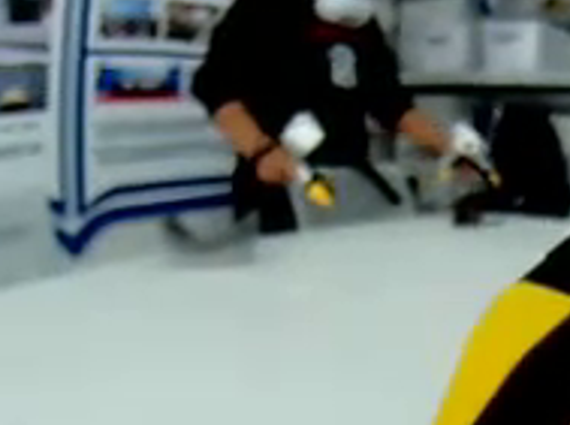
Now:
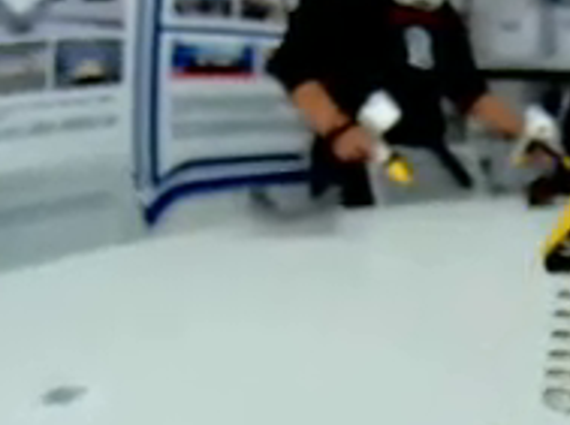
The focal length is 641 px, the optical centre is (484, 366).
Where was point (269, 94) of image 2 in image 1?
[194, 117]
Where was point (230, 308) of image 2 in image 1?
[139, 352]
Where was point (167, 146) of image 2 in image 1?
[92, 172]
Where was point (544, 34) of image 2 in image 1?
[473, 48]
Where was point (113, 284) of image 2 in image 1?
[25, 326]
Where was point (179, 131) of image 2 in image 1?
[104, 156]
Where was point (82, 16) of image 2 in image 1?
[8, 40]
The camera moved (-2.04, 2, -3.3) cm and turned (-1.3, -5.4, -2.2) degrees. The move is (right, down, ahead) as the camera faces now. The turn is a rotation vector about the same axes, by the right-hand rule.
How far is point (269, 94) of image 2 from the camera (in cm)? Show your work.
Same point in image 1: (194, 117)
Lens distortion: too large to triangulate
Depth: about 230.3 cm
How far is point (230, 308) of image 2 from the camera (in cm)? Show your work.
Same point in image 1: (139, 352)
Lens distortion: too large to triangulate
Depth: about 61.8 cm
